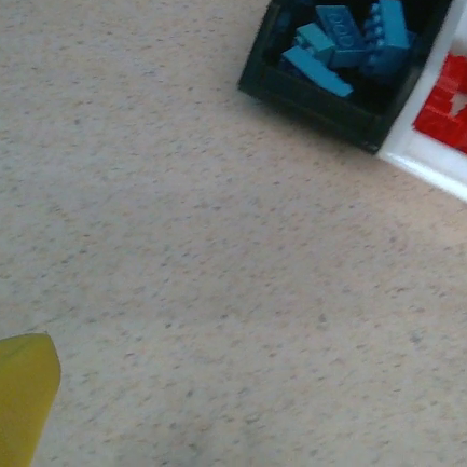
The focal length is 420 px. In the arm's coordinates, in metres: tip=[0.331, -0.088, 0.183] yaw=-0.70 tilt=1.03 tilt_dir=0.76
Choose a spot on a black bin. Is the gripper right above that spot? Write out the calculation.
Black bin: pixel (312, 111)
Going straight down, the gripper lands at: (208, 423)
Gap right in the picture ≈ 0.062 m
Gap up in the picture ≈ 0.213 m
Picture right, in the arm's axes = (cos(yaw), sin(yaw)) = (cos(-0.70), sin(-0.70)) = (0.765, -0.644)
Picture up, in the arm's axes = (-sin(yaw), cos(yaw)) = (0.644, 0.765)
Move = gap right * picture right + gap up * picture up = 0.062 * (0.765, -0.644) + 0.213 * (0.644, 0.765) = (0.185, 0.123) m
Target = tip + move = (0.331, -0.088) + (0.185, 0.123) = (0.516, 0.035) m
Length of the move = sqrt(0.185^2 + 0.123^2) = 0.222 m
Lined up (within 0.02 m)? 0.222 >= 0.02, so no
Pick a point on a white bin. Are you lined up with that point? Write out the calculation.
White bin: pixel (452, 181)
Going straight down, the gripper lands at: (208, 423)
Gap right in the picture ≈ 0.161 m
Gap up in the picture ≈ 0.155 m
Picture right, in the arm's axes = (cos(yaw), sin(yaw)) = (cos(-0.70), sin(-0.70)) = (0.765, -0.644)
Picture up, in the arm's axes = (-sin(yaw), cos(yaw)) = (0.644, 0.765)
Move = gap right * picture right + gap up * picture up = 0.161 * (0.765, -0.644) + 0.155 * (0.644, 0.765) = (0.223, 0.015) m
Target = tip + move = (0.331, -0.088) + (0.223, 0.015) = (0.554, -0.073) m
Length of the move = sqrt(0.223^2 + 0.015^2) = 0.224 m
Lined up (within 0.02 m)? 0.224 >= 0.02, so no
